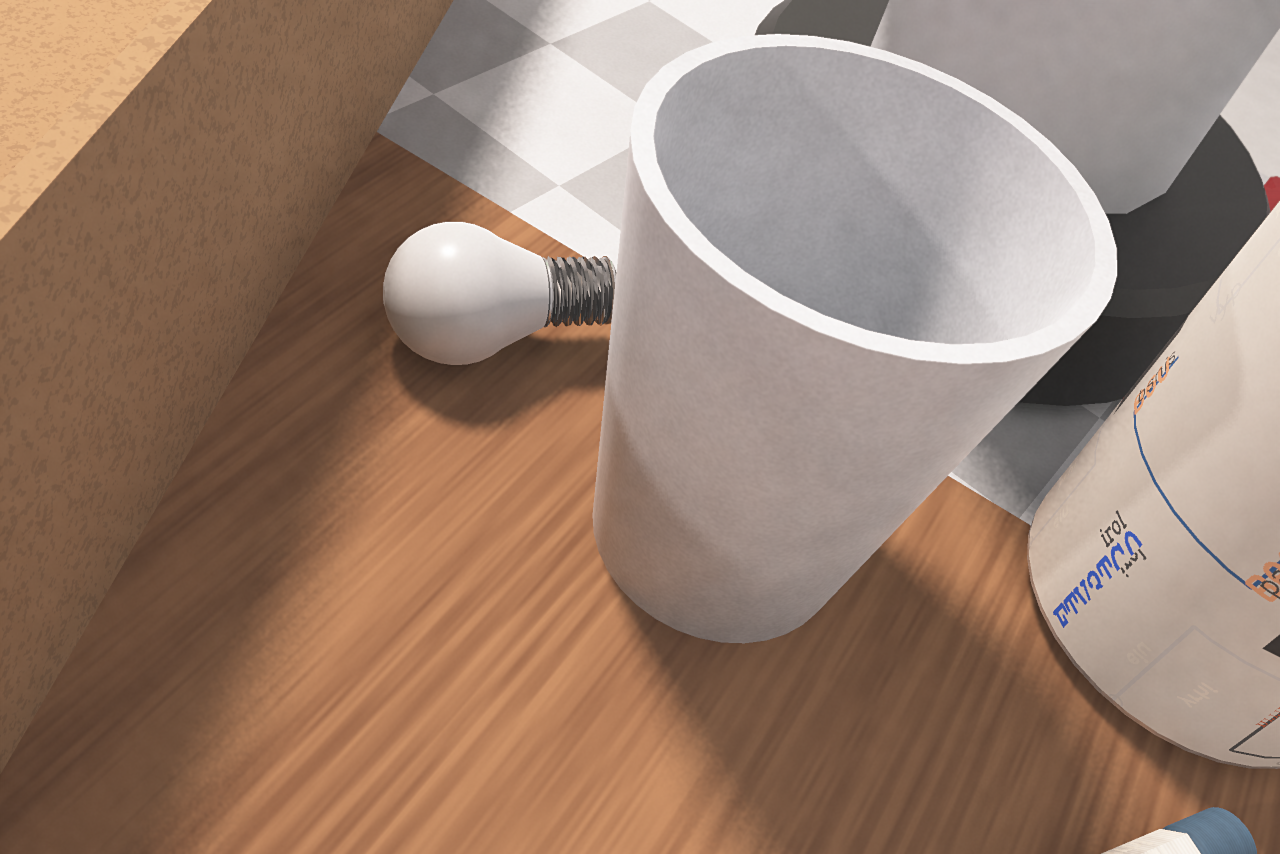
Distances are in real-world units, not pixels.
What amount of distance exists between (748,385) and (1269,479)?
0.080 metres

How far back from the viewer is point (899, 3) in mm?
248

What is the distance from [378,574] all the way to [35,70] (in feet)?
0.485

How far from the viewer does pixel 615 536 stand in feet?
0.630

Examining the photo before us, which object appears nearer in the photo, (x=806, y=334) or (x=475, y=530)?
(x=806, y=334)

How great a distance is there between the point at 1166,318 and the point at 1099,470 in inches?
2.11

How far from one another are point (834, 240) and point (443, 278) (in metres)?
0.069

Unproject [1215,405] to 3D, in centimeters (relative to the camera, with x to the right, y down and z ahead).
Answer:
(8.5, -0.3, 17.1)

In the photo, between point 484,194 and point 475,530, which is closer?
point 475,530

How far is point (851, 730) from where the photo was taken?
0.629ft

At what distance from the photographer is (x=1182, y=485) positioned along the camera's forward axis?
0.581 feet

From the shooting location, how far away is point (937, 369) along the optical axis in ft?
0.433

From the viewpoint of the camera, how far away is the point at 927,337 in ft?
0.618

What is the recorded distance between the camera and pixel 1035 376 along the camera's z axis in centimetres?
14.4

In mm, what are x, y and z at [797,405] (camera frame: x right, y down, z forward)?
(19, -3, 141)

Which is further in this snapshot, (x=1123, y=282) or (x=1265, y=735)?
(x=1123, y=282)

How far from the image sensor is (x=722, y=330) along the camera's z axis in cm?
13.8

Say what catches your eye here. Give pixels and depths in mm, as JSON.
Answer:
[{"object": "cup", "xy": [784, 394], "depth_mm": 140}]
